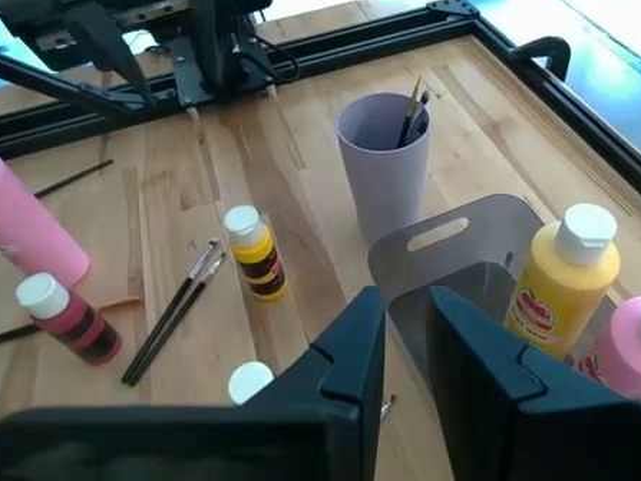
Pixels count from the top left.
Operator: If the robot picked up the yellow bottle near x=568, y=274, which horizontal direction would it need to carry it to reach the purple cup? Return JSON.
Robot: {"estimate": "left"}
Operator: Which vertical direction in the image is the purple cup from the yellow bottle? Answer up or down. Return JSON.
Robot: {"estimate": "up"}
